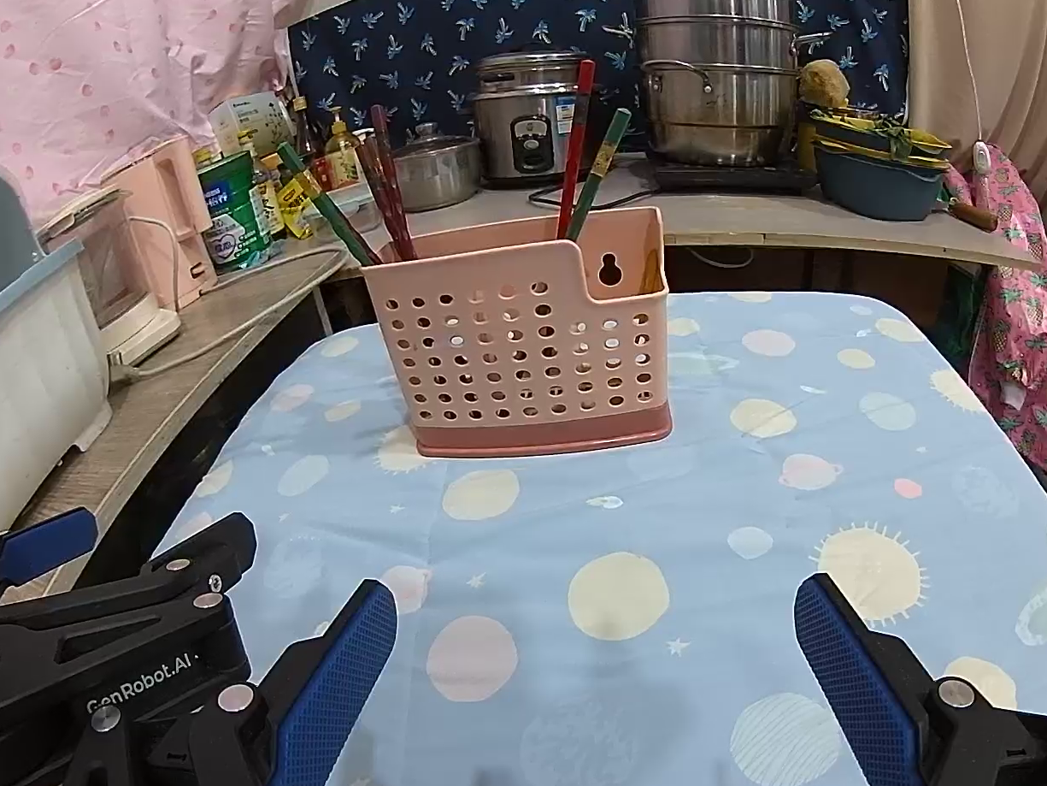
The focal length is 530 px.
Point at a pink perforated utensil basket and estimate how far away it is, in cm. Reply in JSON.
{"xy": [520, 339], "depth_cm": 31.6}
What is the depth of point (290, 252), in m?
0.78
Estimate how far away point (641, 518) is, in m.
0.31
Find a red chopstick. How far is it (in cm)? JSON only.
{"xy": [586, 66], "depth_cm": 23.9}
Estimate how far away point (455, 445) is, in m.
0.37
